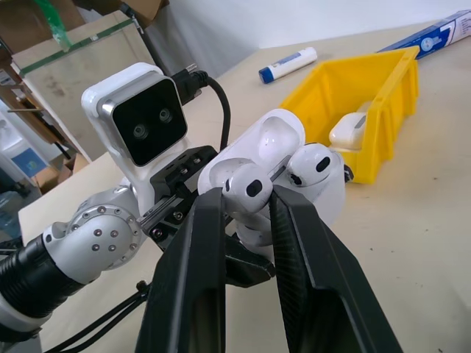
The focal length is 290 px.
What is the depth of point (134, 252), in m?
0.258
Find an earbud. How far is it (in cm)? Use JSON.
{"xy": [249, 185], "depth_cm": 9.8}
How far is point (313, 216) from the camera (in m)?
0.074
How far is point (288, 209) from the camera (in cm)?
7.7
